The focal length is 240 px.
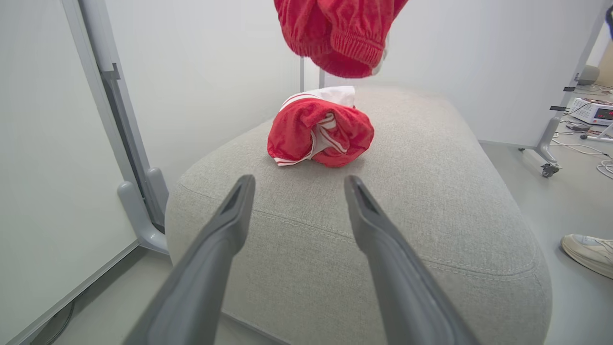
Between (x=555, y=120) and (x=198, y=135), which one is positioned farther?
(x=555, y=120)

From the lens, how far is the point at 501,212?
0.921ft

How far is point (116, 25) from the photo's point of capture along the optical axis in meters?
0.46

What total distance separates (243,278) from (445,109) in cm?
69.0

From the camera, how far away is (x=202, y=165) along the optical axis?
405 millimetres

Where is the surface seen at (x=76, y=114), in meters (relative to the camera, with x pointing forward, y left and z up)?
(0.430, 0.443, 0.098)

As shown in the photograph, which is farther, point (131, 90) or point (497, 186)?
point (131, 90)

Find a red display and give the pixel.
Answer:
[598, 114]

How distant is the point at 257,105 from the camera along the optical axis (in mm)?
1037

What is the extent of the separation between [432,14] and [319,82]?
0.63 metres

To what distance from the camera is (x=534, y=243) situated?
25.4cm

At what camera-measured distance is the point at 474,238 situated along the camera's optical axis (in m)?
0.25

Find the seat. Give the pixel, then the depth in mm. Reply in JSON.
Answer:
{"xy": [430, 191], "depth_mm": 304}

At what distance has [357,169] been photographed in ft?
1.14

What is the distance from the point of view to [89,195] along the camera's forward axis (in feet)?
1.56

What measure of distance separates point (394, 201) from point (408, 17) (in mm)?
1083

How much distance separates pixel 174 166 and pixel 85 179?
0.743 ft

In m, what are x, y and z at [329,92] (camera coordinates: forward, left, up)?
(0.358, -0.035, 0.112)

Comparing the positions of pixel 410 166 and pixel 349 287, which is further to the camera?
pixel 410 166
